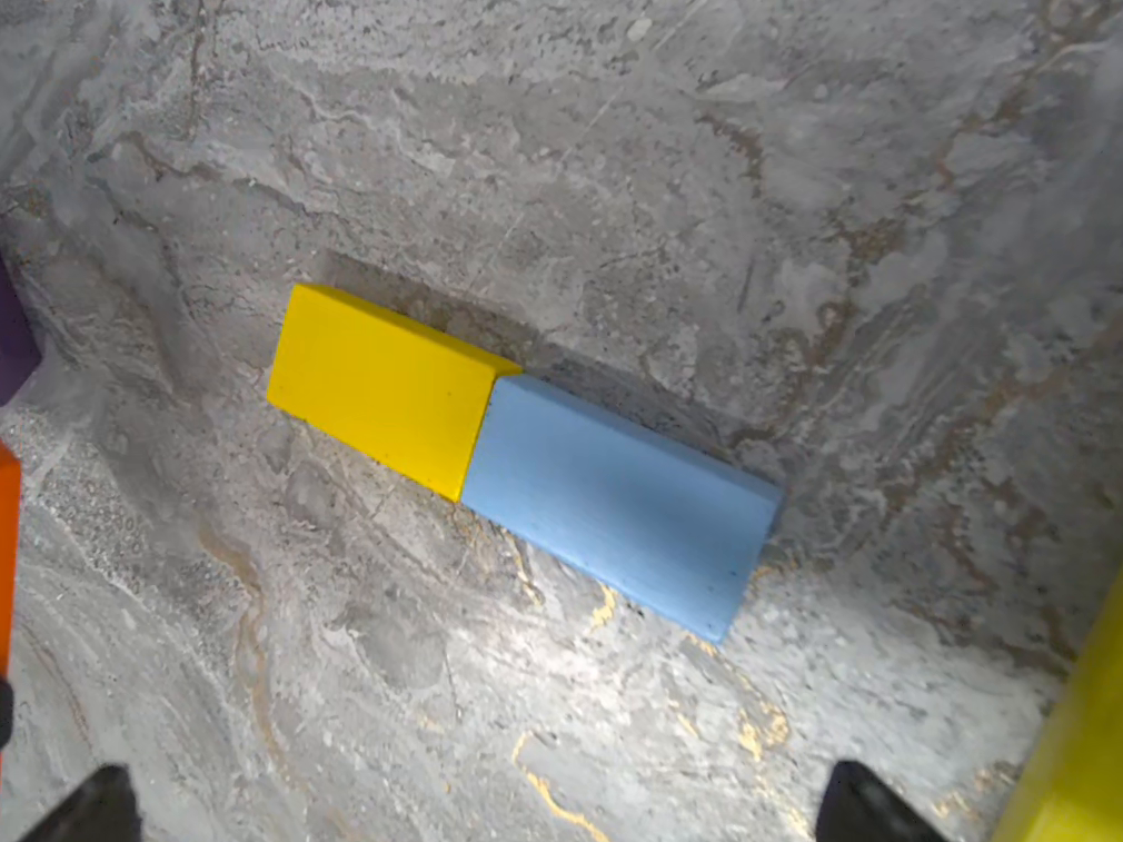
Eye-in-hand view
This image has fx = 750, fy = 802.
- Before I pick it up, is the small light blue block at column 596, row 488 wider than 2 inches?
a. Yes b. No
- b. No
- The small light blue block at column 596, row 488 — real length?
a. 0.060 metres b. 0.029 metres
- a. 0.060 metres
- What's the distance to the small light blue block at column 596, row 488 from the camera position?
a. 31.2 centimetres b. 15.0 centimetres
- b. 15.0 centimetres
